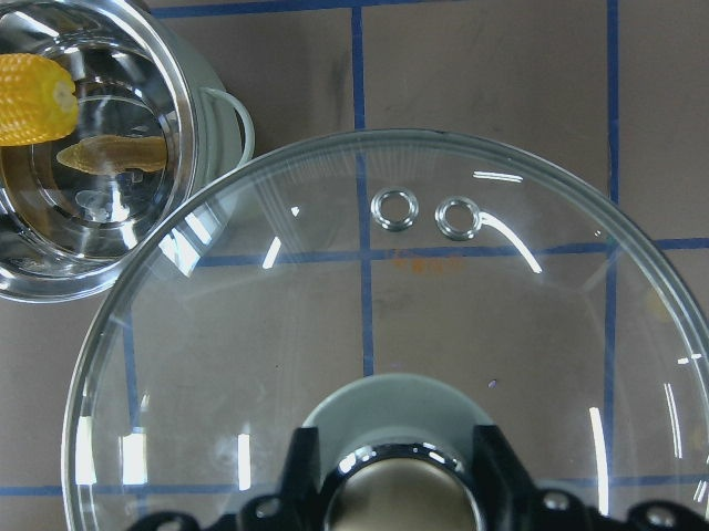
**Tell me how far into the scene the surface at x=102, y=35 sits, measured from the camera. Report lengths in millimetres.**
413 millimetres

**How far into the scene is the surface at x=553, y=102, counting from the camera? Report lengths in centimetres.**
47.6 centimetres

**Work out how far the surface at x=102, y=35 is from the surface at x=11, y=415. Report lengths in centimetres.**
39.5 centimetres

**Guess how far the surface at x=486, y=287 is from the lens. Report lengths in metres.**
0.482 metres

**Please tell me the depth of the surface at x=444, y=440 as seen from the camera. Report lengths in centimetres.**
15.4 centimetres

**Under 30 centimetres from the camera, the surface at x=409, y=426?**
Yes

